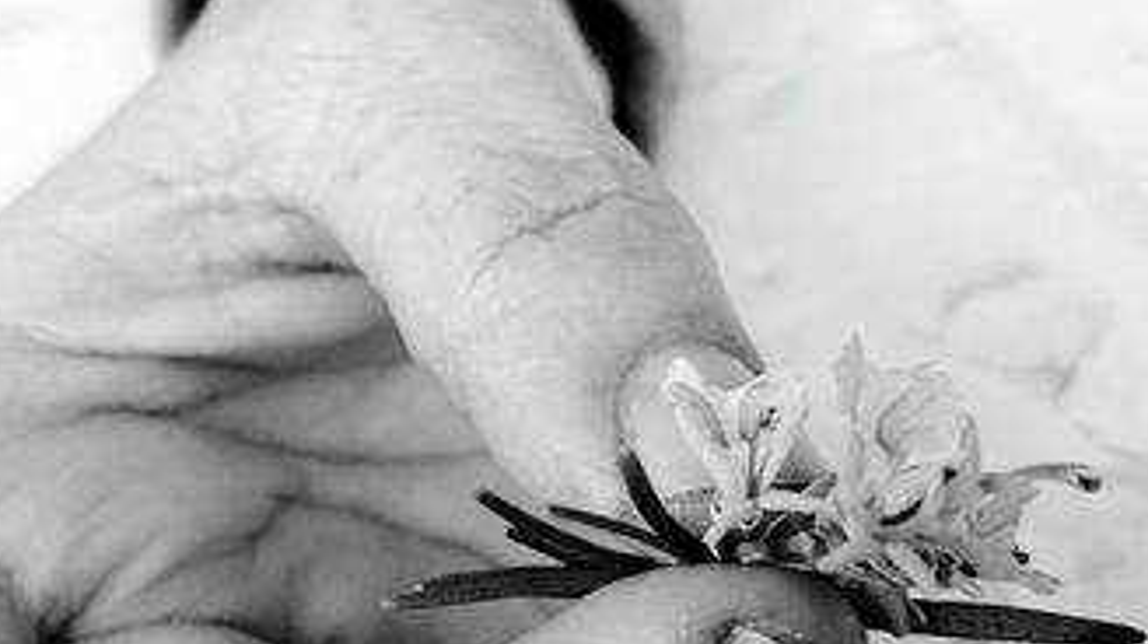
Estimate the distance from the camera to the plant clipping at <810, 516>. 19.2 centimeters
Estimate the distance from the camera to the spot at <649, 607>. 19.2 centimeters
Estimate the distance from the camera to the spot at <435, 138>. 24.1 centimeters
